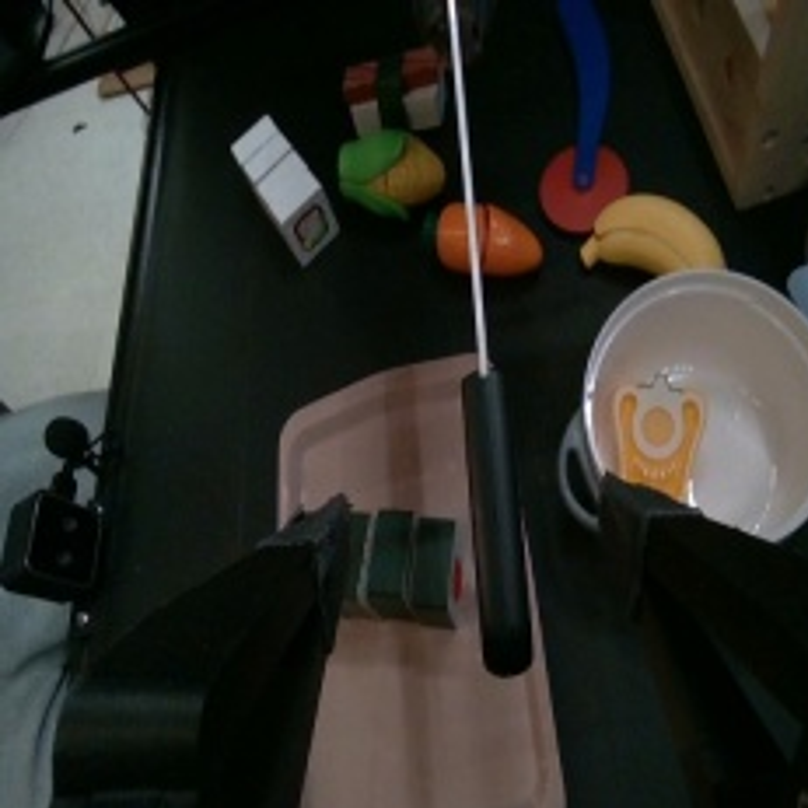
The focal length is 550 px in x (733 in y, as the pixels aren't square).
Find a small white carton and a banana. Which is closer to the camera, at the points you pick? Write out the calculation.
Small white carton: pixel (281, 187), depth ≈ 43.8 cm
Banana: pixel (655, 239), depth ≈ 34.1 cm
Comparison: 34.1 < 43.8
Closer to the camera: banana
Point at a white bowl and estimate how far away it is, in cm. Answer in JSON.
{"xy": [718, 407], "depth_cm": 30.4}
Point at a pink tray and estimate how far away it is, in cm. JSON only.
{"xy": [351, 753], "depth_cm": 31.0}
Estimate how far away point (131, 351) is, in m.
0.473
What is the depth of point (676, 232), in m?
0.334
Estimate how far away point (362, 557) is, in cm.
30.9
